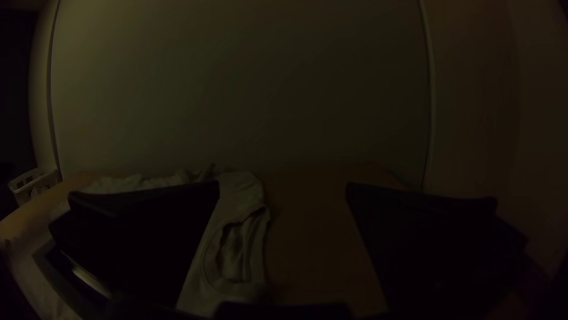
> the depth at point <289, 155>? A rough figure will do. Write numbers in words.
Fifty-nine centimetres
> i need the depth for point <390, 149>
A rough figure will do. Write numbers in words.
Sixty centimetres
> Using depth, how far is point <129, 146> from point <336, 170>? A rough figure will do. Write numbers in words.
Seventy centimetres
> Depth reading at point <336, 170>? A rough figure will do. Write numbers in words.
Fifty-one centimetres
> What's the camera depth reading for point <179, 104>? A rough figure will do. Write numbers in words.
Fifty-six centimetres
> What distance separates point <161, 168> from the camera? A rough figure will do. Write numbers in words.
Sixty centimetres
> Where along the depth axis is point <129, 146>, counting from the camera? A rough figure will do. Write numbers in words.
Fifty-nine centimetres
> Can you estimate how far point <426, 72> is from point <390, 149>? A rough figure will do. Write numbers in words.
Thirty centimetres
